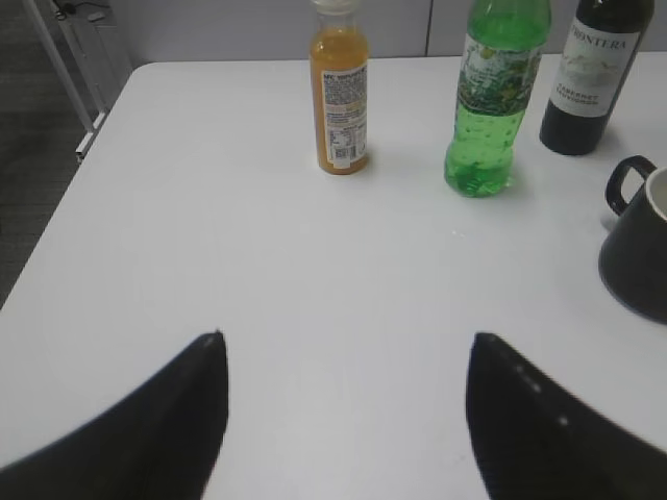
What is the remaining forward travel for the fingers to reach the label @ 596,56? about 36.6 centimeters
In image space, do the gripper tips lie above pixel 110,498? yes
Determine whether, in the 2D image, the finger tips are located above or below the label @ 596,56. below
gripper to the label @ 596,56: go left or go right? right
